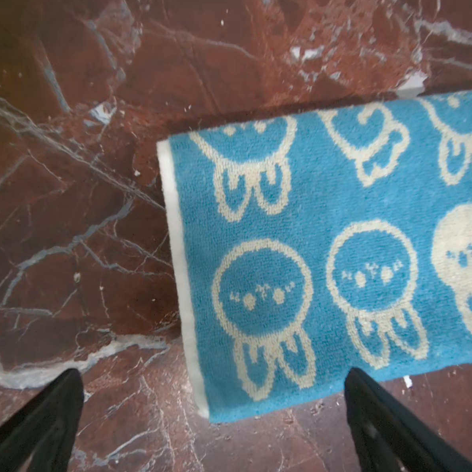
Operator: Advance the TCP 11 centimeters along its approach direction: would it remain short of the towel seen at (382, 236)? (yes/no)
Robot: no
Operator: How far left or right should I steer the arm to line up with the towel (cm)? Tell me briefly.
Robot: 9.1 centimeters right to line up with the towel.
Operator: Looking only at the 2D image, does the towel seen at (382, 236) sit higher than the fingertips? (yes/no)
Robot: Yes.
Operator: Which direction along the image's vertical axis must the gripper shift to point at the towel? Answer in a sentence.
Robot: Go up to aim at the towel.
